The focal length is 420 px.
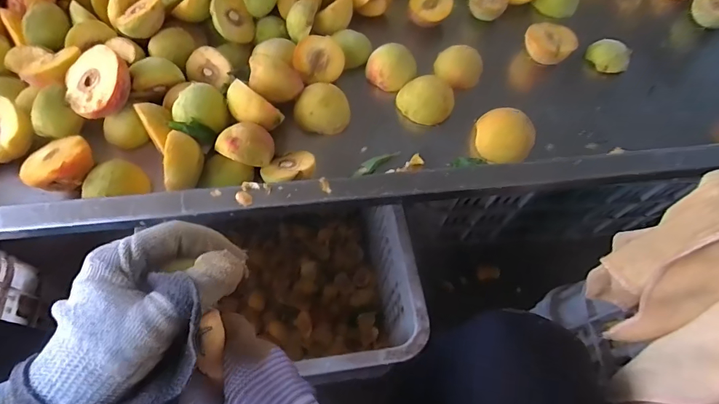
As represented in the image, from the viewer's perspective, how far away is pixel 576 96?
0.545m

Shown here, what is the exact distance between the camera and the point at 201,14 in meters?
0.506

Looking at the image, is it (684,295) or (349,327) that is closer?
(684,295)

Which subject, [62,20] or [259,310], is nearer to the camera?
[62,20]

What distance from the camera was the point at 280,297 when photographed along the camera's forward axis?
0.731 m

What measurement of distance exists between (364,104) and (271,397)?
14.62 inches

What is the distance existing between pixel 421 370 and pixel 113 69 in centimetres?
43.1

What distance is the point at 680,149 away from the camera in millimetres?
436

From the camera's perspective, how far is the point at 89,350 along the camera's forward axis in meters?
0.206

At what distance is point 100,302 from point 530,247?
832 mm

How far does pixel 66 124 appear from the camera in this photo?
1.446 ft

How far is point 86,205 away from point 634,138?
23.25 inches

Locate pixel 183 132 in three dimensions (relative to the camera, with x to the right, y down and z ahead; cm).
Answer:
(-17.3, -6.7, 40.1)

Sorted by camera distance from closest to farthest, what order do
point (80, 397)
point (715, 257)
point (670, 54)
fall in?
point (80, 397), point (715, 257), point (670, 54)

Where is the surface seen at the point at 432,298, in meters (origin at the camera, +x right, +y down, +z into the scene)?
(0.129, 0.173, 0.745)

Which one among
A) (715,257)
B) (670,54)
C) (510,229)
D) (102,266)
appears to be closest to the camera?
(102,266)

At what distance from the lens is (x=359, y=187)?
400 mm

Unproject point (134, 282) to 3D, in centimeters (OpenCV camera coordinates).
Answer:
(-13.0, 4.6, 23.4)

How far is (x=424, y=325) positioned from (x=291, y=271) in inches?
13.17

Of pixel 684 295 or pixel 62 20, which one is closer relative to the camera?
pixel 684 295

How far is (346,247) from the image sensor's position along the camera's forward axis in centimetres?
80.9

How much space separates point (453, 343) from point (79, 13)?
56.2 centimetres

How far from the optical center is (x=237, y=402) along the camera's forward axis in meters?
0.245
